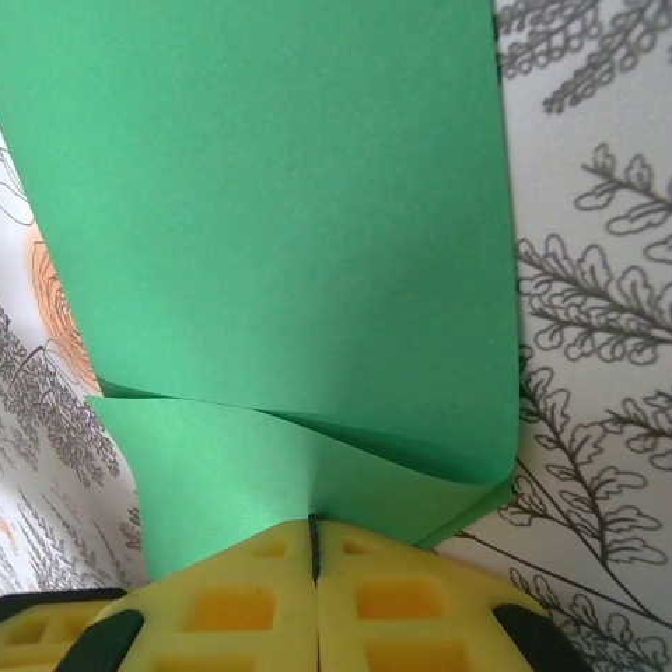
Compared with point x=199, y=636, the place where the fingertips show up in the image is higher.
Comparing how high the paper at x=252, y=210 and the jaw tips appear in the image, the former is higher.
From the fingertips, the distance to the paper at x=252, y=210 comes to 5.7 cm.
